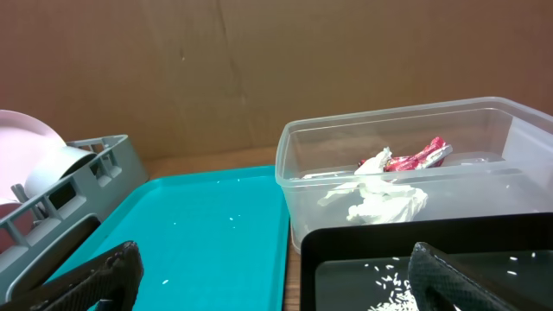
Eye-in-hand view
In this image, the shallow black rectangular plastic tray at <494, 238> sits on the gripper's right.
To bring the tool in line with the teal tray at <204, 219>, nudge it left.
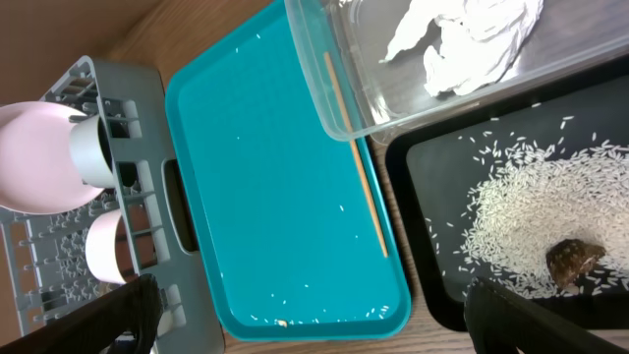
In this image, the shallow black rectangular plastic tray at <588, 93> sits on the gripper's right.
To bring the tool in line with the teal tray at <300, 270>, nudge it left.
